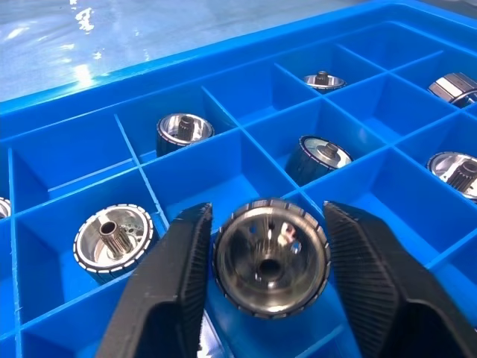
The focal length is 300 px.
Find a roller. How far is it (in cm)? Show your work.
Position in the image: (270, 256)
Edge pixels: (271, 198), (271, 318)
Size in the image = 318 - 198 = 120 px
Real size ≈ 3.8 cm
Distance from the camera = focal length · real size / size in the image = 300 · 3.8 / 120 = 9.5 cm
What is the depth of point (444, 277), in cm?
13.2
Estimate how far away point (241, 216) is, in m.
0.09
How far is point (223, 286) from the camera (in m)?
0.10
